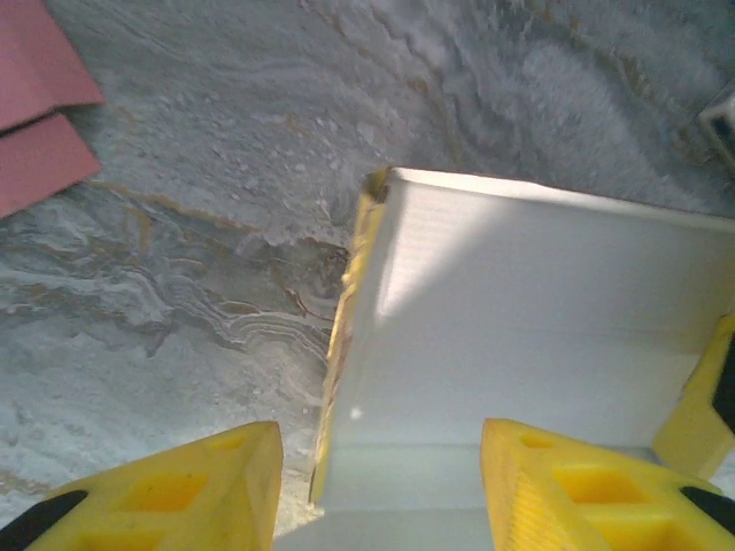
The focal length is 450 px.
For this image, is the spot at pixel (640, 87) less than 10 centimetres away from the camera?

no

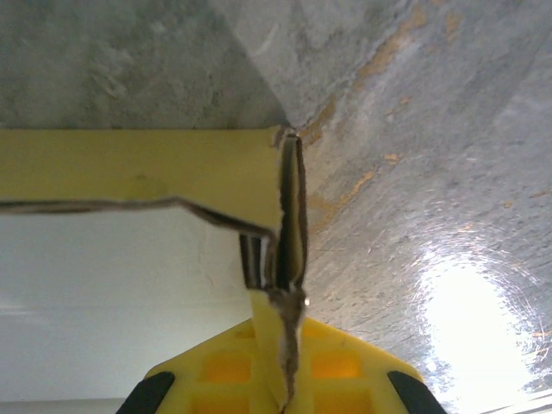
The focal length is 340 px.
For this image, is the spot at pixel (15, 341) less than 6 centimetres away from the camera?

no

